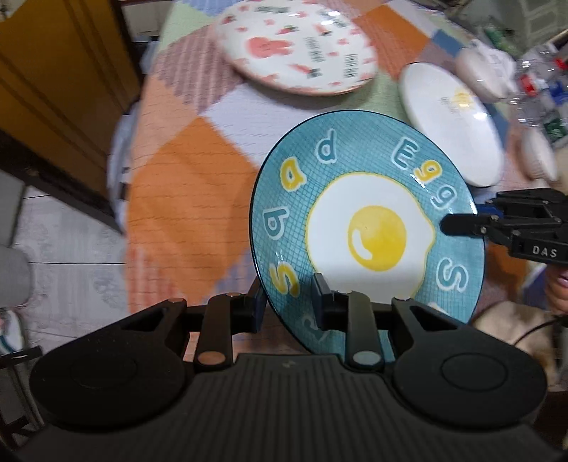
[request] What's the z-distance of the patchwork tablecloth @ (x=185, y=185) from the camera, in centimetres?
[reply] About 21.6 centimetres.
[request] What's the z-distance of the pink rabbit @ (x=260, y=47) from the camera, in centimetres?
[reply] About 26.6 centimetres.
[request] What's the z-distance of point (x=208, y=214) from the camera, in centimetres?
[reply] About 21.5 centimetres.
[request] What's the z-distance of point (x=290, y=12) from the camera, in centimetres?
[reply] About 28.7 centimetres.
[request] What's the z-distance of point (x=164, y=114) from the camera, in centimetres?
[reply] About 22.7 centimetres.
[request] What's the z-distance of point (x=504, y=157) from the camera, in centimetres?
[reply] About 35.1 centimetres.
